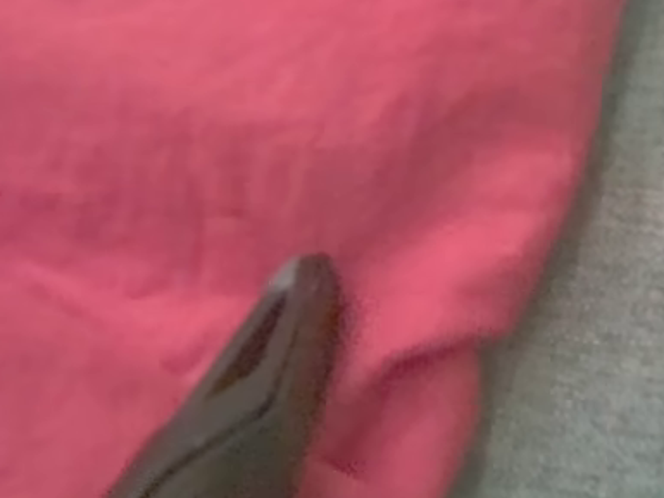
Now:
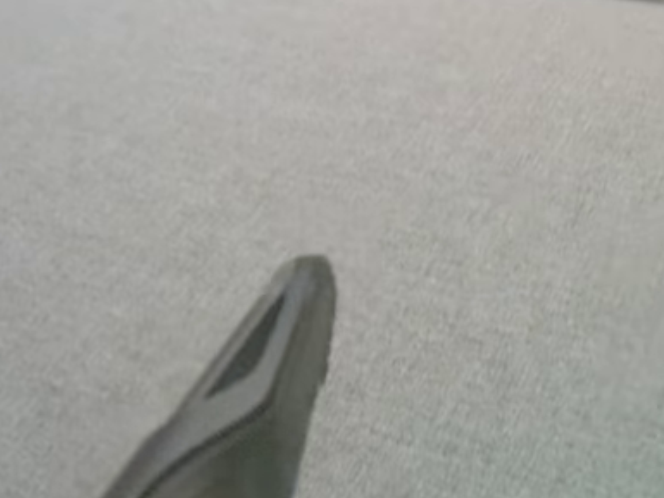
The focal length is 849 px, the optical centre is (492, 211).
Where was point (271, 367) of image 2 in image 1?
on the gripper
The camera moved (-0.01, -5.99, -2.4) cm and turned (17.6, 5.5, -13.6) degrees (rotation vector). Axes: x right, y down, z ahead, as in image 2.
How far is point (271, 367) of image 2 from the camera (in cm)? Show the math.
Same point in image 1: it moves with the camera, so can't triangulate
Depth ≈ 8.8 cm
